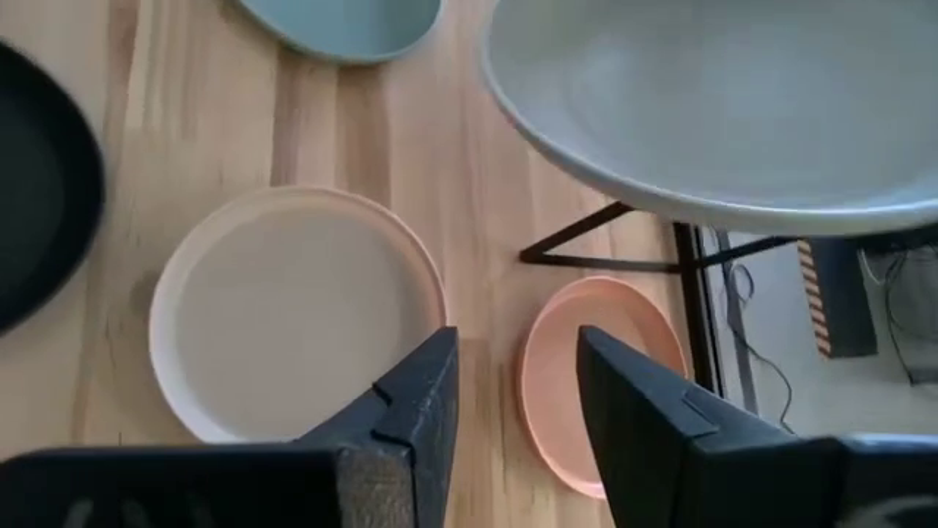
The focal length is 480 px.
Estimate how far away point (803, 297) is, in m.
2.14
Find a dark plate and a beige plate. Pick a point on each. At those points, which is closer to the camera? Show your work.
Dark plate: pixel (50, 154), depth ≈ 27.4 cm
Beige plate: pixel (298, 299), depth ≈ 32.6 cm
Compare the depths: 27.4 < 32.6
Answer: dark plate
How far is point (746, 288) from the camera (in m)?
1.96
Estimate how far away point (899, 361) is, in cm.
240.0
